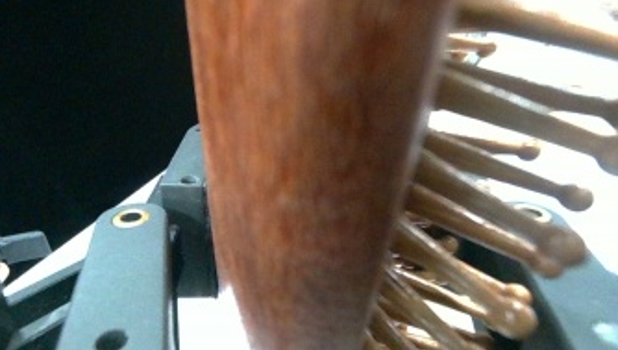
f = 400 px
In this picture, how far from the camera is the point at (60,84)? -> 40.9 inches.
How far is the point at (10,37) from where the picture was taken? -> 36.6 inches.
closer one? the point at (80,2) / the point at (150,54) -> The point at (80,2).
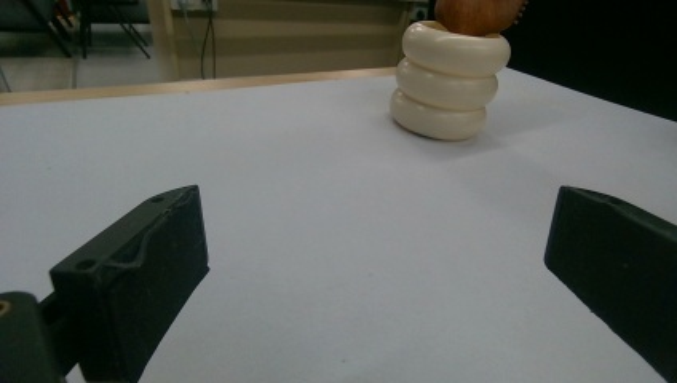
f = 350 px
In this picture, how far from the camera is the point at (152,168)? -> 10.0 inches.
How far is the point at (168,45) from where the picture was taken? -> 55.7 inches.
closer one? the point at (240,101) / the point at (542,307) -> The point at (542,307).
